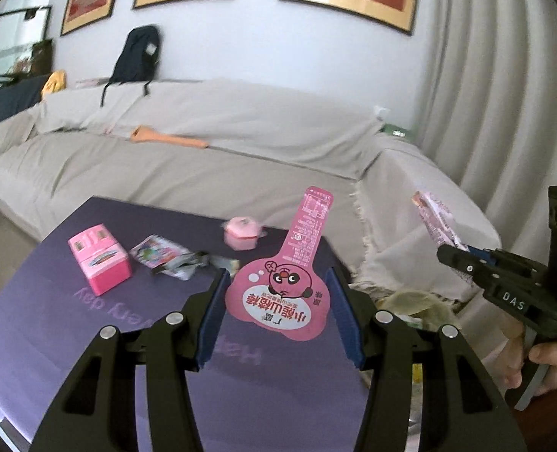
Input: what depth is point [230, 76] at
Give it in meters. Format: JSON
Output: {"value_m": 1.01}
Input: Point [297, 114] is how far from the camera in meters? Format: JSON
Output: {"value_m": 0.89}
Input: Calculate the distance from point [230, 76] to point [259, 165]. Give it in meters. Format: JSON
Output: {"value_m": 0.61}
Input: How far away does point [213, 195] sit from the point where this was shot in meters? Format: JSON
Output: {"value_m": 0.62}
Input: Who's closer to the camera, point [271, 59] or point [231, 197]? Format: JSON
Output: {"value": "point [231, 197]"}
